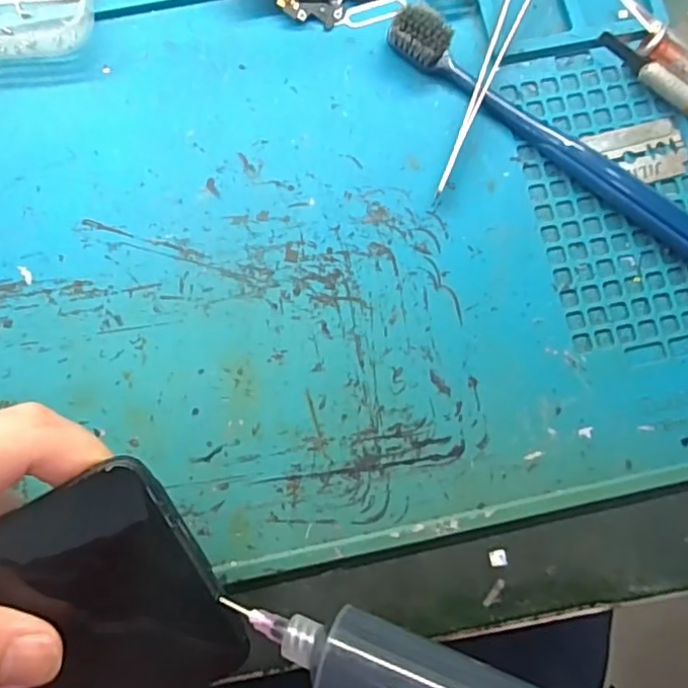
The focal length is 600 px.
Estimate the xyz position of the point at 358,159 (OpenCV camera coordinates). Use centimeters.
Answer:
(0.5, -6.9, 21.5)

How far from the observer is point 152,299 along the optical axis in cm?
20.6

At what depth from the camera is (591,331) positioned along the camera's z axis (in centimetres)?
21.9

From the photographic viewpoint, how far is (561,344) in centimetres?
21.8

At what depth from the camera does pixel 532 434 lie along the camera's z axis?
8.46 inches

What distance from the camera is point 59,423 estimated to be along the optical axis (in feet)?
0.535

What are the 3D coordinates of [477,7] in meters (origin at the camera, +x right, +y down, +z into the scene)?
(0.051, -0.130, 0.219)

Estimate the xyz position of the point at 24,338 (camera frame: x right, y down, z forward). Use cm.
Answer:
(-11.2, -0.2, 20.1)

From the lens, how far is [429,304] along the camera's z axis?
0.704ft

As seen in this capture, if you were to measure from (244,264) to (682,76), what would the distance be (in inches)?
6.86

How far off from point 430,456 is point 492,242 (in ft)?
0.258

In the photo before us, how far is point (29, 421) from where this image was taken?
0.517 feet

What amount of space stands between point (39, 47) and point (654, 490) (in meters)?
0.269

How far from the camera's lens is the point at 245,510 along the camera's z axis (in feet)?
0.675

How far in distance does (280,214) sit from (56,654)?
14.8 cm

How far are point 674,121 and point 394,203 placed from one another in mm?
110

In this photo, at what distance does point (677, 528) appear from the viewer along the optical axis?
220mm

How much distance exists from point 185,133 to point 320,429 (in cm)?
11.8
